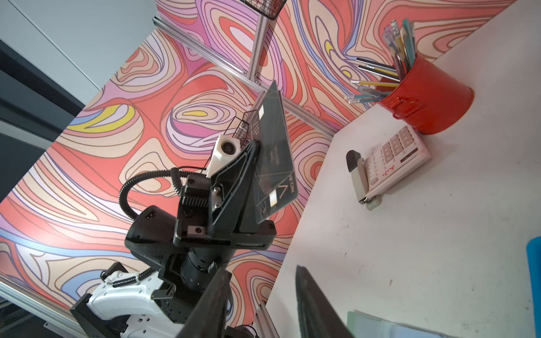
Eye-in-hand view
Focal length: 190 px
<question>Tell me how the hand must move, in its own frame, to be at the black VIP card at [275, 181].</question>
<answer>right 1.2cm, up 2.2cm, forward 5.1cm</answer>
